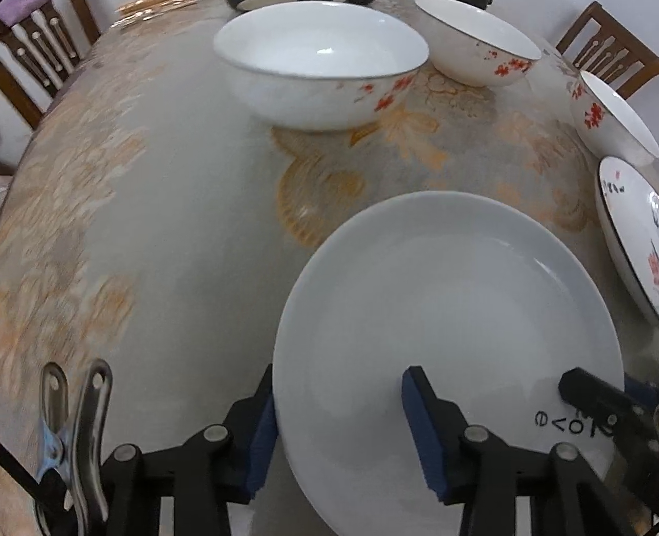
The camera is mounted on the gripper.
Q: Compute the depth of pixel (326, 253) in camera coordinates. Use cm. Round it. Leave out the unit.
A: 12
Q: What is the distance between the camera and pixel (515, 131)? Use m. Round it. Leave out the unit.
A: 0.22
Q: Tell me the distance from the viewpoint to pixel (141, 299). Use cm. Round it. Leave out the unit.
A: 14
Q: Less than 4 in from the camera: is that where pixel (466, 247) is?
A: no
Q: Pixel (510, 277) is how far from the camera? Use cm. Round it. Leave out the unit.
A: 15
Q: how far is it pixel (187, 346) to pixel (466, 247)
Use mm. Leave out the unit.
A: 145
